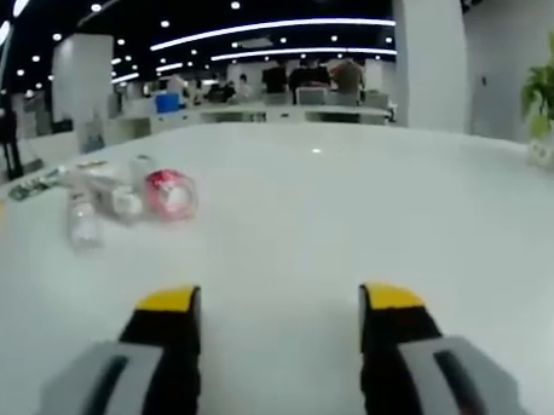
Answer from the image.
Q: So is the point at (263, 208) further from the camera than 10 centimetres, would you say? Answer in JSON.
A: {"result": true}
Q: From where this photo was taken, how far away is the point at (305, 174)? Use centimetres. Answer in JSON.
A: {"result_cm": 40.2}
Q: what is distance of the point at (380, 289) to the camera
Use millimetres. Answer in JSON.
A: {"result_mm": 105}
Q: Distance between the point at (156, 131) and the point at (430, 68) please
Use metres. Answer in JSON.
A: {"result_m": 3.056}
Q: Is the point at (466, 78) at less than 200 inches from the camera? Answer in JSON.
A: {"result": true}
